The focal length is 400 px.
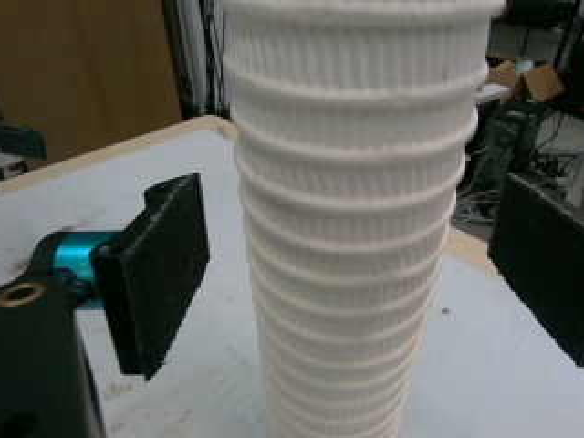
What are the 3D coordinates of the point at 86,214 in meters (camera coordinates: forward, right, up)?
(0.518, -0.259, 0.006)

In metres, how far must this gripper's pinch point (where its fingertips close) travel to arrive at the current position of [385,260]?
0.018

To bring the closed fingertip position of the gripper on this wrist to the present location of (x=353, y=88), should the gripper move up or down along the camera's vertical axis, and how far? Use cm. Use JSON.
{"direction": "up", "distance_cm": 3.8}

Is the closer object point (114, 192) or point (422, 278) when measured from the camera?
point (422, 278)

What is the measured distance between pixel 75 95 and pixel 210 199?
160.0 centimetres

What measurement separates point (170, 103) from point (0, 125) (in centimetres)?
178.7

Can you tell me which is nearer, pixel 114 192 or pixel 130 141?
pixel 114 192

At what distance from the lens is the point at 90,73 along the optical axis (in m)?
1.789

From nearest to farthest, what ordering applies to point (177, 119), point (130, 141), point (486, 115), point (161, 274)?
point (161, 274) → point (130, 141) → point (486, 115) → point (177, 119)

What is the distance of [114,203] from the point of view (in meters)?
0.536

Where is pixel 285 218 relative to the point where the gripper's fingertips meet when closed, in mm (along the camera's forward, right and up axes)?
(10, -18, 7)

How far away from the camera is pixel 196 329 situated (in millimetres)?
366

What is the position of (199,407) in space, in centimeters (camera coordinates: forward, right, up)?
(30.6, -7.0, -14.4)

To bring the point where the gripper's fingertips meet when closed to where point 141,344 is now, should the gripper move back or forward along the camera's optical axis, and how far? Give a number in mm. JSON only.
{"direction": "back", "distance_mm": 33}

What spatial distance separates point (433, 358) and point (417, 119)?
0.939 ft

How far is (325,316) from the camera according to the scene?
135 mm

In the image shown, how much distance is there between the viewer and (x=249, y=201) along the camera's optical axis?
13.3 centimetres

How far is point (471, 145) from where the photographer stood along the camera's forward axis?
1.651 metres

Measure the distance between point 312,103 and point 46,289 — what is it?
68 millimetres

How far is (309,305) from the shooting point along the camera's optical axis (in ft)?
0.447

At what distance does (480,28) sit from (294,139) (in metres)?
0.056

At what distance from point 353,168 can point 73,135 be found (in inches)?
81.44

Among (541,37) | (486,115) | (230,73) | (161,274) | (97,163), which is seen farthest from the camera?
(541,37)

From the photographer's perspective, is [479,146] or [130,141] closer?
[130,141]

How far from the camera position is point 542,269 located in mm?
87

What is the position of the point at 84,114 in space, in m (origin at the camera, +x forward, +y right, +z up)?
(1.852, -0.935, 0.476)

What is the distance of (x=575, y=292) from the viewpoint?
77 millimetres
